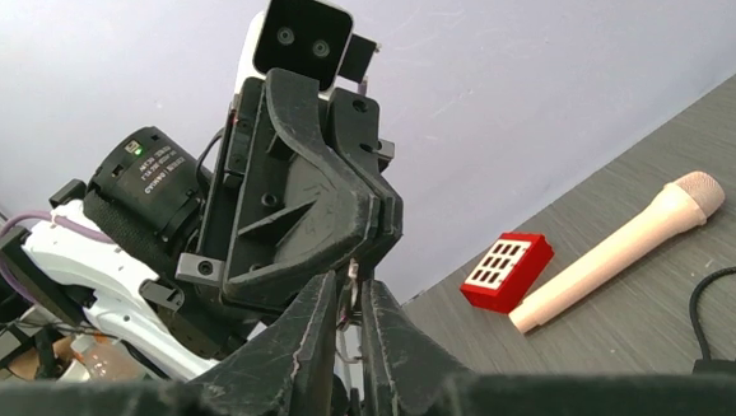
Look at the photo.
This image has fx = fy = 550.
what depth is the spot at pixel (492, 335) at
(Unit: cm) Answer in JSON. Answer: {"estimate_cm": 60.3}
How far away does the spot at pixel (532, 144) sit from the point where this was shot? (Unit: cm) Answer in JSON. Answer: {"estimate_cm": 78.3}
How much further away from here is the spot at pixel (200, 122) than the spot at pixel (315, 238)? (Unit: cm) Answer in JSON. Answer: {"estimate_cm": 53.8}
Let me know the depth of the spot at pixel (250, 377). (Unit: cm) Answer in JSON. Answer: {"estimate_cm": 7.8}
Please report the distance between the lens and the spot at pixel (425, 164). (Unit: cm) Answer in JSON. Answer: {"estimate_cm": 77.3}
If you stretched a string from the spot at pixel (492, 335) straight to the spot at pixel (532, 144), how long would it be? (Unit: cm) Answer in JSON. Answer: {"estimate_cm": 30.6}
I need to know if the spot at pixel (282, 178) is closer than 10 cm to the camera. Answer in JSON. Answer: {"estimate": false}
